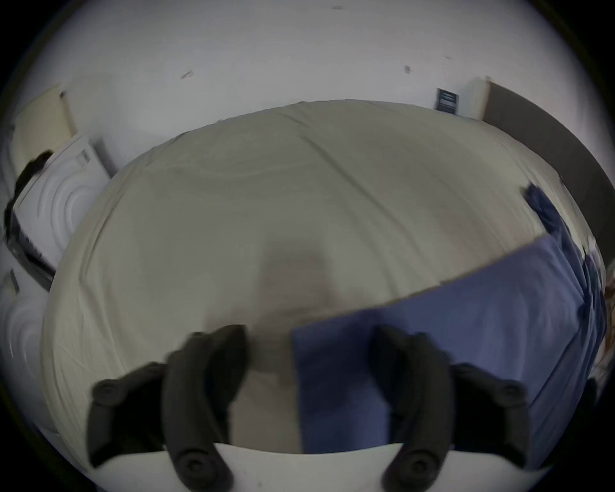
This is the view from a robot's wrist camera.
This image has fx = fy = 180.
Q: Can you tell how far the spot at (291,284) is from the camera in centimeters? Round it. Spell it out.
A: twelve centimetres
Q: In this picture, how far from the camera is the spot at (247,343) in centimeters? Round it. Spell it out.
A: ten centimetres
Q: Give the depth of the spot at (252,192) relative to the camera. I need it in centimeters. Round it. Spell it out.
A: nineteen centimetres
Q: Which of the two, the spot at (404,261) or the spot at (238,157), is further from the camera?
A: the spot at (238,157)
